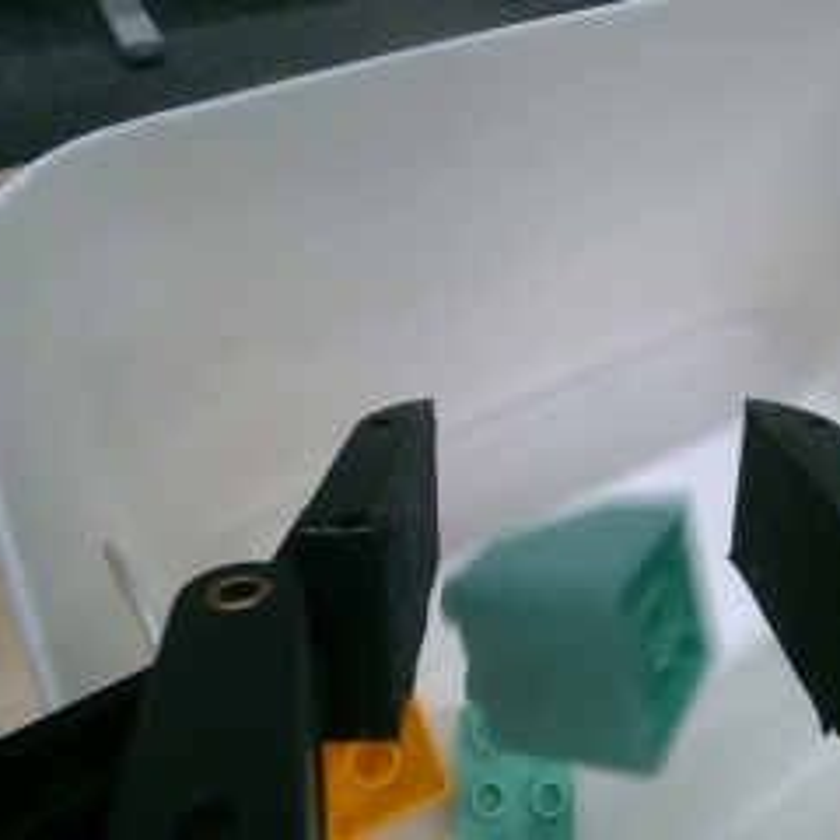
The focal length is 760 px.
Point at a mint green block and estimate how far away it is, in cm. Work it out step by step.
Position in the image: (516, 792)
Opposite edges: (460, 773), (568, 773)
Apparent span = 568 − 460 = 108 px
Physical span ≈ 2.9 cm
Depth = focal length × physical span / apparent span = 760 × 2.9 / 108 = 20.4 cm
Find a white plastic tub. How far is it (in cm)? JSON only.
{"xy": [579, 222], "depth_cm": 21.9}
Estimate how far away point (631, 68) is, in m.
0.182
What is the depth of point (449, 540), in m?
0.249
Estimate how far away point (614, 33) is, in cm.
17.1
